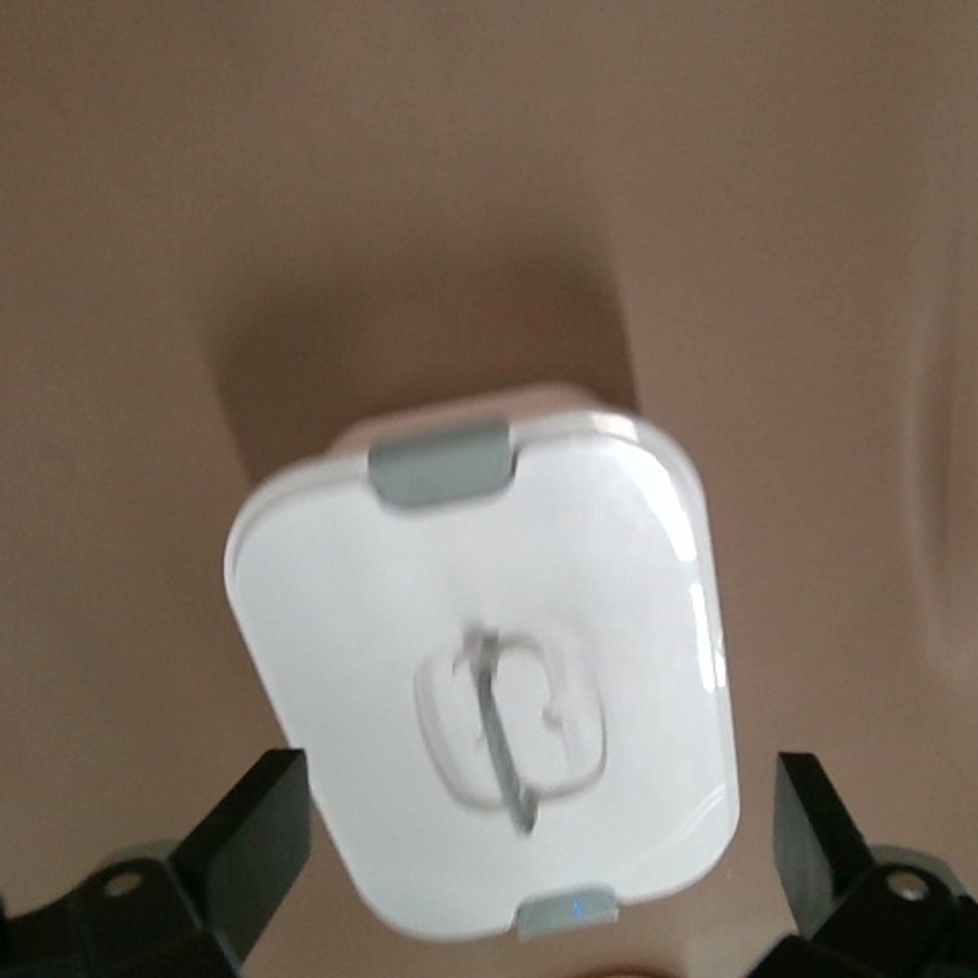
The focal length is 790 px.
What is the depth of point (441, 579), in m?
0.379
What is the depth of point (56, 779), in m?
0.585
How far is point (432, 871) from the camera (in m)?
0.459
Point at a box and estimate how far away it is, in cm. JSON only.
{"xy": [402, 591], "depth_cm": 38.0}
